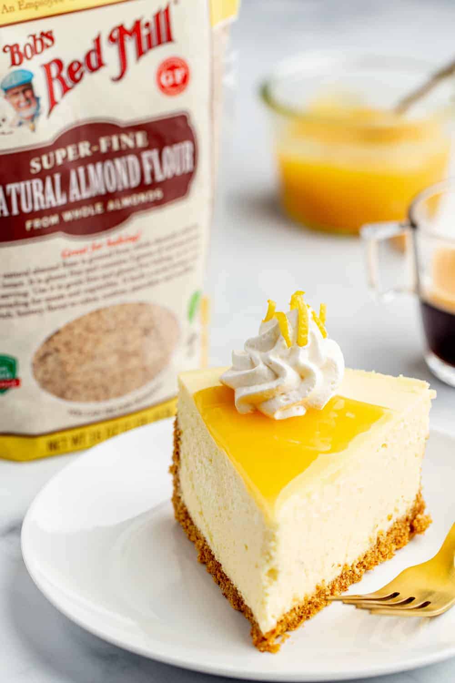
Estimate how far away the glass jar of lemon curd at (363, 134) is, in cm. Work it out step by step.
Edges: (259, 95), (453, 95)
True size ≈ 12.0 cm
Size in the image = 453 - 259 = 194 px
Focal length ≈ 1790 px
Distance = focal length * true size / size in the image = 1790 * 12.0 / 194 = 110.7 cm
